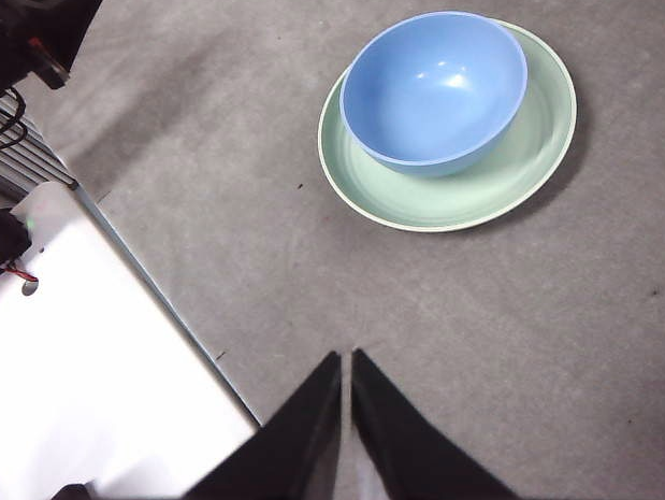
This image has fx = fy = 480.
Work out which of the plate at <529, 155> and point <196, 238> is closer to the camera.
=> Pretty sure it's the plate at <529, 155>.
